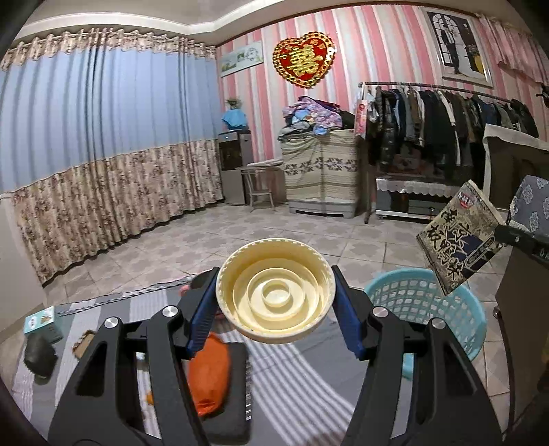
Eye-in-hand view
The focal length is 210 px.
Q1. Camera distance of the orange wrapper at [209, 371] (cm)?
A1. 20.3 centimetres.

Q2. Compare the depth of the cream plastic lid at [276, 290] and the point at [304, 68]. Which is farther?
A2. The point at [304, 68], by depth.

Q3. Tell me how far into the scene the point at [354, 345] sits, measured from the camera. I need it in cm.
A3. 6.2 centimetres, roughly.

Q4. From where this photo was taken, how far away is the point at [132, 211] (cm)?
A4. About 202.4 centimetres.

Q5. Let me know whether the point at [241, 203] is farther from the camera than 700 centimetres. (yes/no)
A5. no

